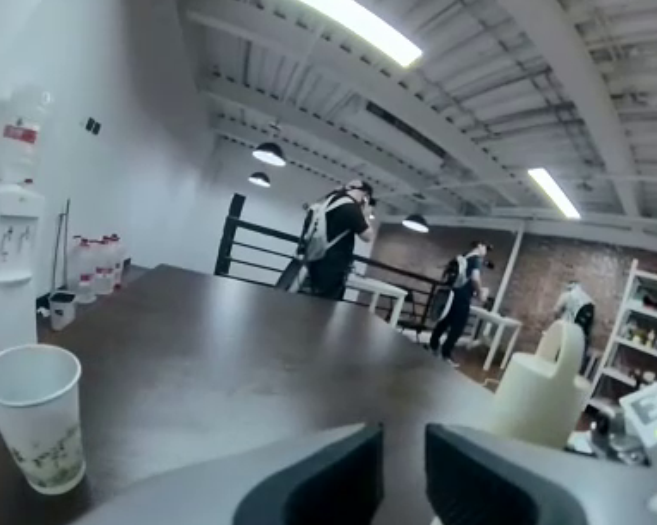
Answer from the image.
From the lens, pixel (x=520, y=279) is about 11.9 feet away.
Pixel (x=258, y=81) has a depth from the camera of 11.9 feet.
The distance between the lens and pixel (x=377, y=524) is 0.5 feet.
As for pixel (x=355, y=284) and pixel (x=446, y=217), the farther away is pixel (x=446, y=217).
